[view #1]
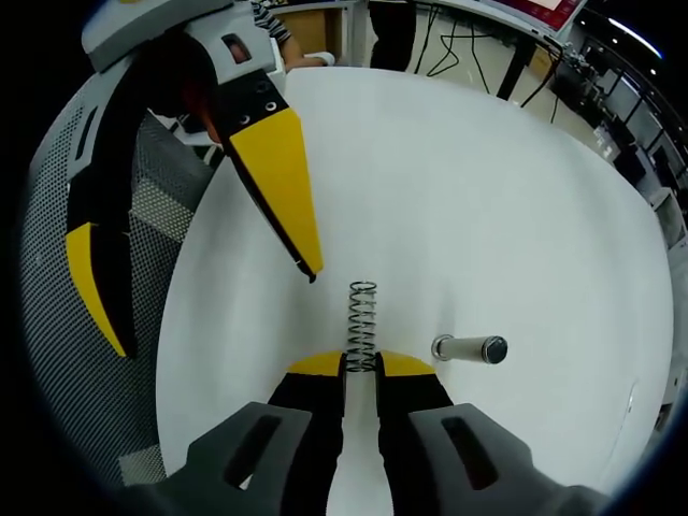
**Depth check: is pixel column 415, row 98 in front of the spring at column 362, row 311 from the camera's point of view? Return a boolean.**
False

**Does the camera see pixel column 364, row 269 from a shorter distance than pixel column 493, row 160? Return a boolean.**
True

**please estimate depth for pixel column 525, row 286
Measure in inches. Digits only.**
5.4

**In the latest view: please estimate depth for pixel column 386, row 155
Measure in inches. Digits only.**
7.1

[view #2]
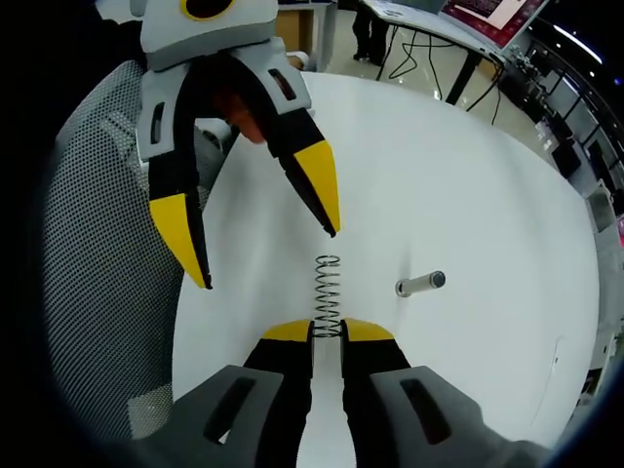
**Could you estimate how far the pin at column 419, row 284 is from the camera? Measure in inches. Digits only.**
5.3

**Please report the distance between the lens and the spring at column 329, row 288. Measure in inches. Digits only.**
6.7

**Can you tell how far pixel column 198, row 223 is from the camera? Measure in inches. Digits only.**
3.6

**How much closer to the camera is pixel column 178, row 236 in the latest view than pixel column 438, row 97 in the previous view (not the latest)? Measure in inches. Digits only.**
5.8

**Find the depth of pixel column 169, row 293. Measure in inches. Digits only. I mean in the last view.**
6.8

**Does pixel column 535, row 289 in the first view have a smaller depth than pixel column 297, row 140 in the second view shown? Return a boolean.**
False

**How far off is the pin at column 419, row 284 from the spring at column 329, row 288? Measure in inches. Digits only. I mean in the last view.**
2.9

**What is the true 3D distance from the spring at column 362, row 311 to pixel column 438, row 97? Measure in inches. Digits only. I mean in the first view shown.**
10.7

